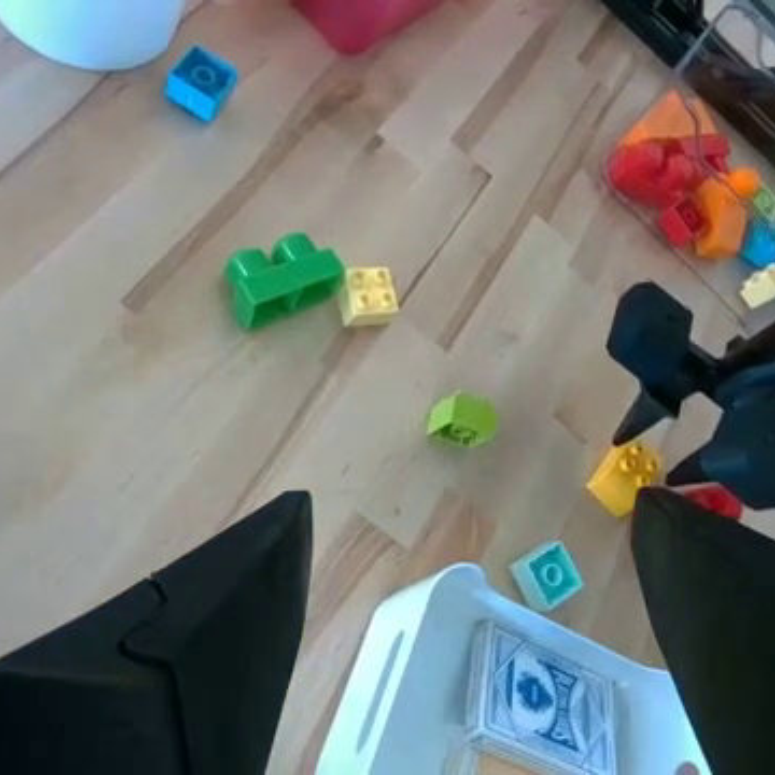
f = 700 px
Reading the image from its right edge, does the yellow brick at 369,302 come later than the teal die at 545,571?
[A] no
[B] yes
Answer: [B] yes
If the gripper moves left in the camera's view, relative to the teal die at 545,571 is it heading away from it or toward it?
[A] away from it
[B] toward it
Answer: [A] away from it
